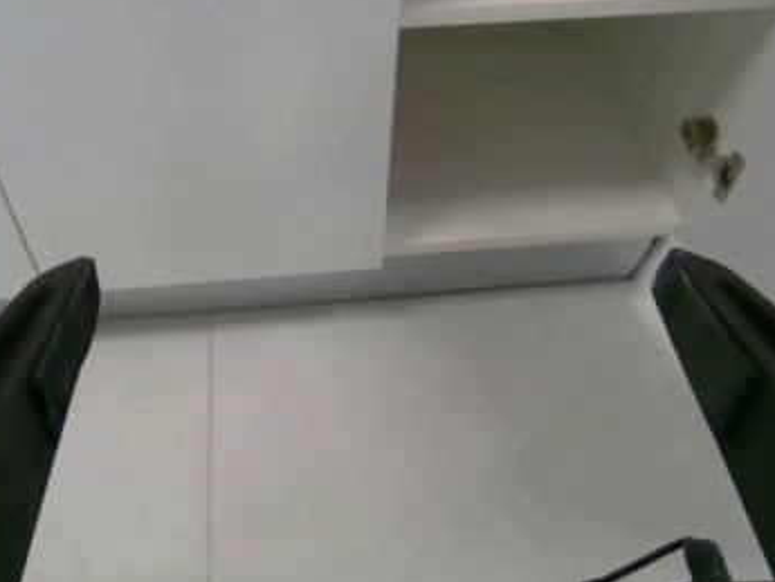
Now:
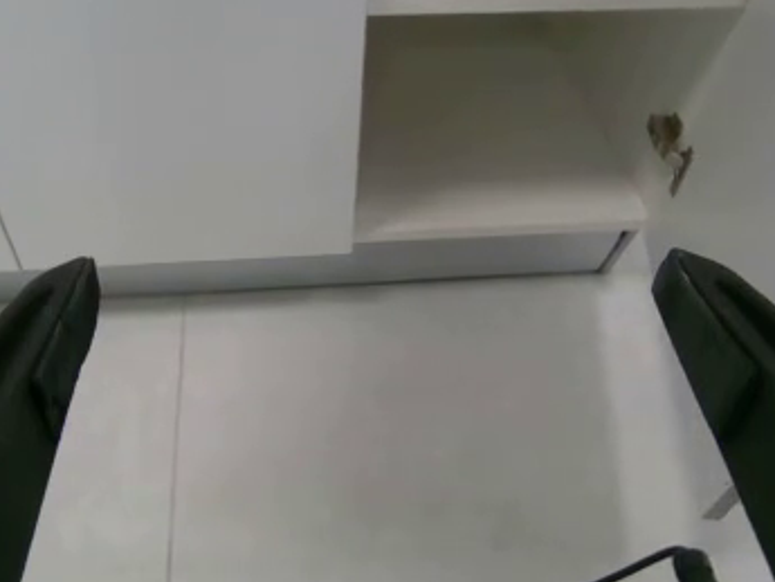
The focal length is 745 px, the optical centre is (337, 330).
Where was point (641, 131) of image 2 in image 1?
[674, 135]
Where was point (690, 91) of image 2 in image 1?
[726, 93]
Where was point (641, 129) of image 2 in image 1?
[674, 133]
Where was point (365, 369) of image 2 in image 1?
[397, 385]
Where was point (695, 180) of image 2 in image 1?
[732, 185]
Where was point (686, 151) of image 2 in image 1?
[729, 156]
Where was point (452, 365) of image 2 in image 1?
[486, 378]
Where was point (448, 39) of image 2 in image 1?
[467, 43]
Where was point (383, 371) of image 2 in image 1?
[416, 387]
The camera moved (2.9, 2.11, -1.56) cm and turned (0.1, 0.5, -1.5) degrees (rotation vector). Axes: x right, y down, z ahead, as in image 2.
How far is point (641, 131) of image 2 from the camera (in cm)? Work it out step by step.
Match in image 1: (674, 135)
Lens distortion: small
Without the rotation = (674, 135) rotated by (-0.1, -0.5, 1.5) degrees = (671, 146)
Parallax in x = 671 - 641 = 30 px
Pixels from centre = 671 - 337 = 334 px
Depth = (focal length × move right - pixels from centre × move ahead) / parallax = (745 × 2.9 - 334 × (-1.56)) / 30 = (2160.5 - (-521.04)) / 30 = 2681.54 / 30 = 89.4 cm
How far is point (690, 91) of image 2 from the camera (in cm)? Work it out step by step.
Match in image 1: (726, 93)
Lens distortion: small
Without the rotation = (726, 93) rotated by (-0.1, -0.5, 1.5) degrees = (724, 106)
Parallax in x = 724 - 690 = 34 px
Pixels from centre = 724 - 337 = 387 px
Depth = (focal length × move right - pixels from centre × move ahead) / parallax = (745 × 2.9 - 387 × (-1.56)) / 34 = (2160.5 - (-603.72)) / 34 = 2764.22 / 34 = 81.3 cm
